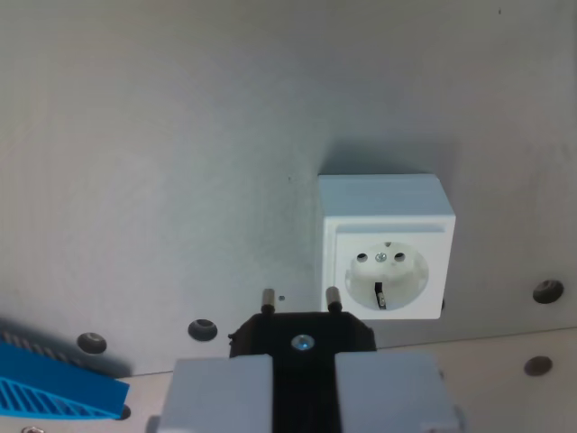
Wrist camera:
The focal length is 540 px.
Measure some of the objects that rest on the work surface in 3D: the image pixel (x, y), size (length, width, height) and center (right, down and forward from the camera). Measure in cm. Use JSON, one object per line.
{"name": "white power socket", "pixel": [386, 245], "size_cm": [6.0, 5.8, 5.2], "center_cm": [4.6, 1.3, 28.1]}

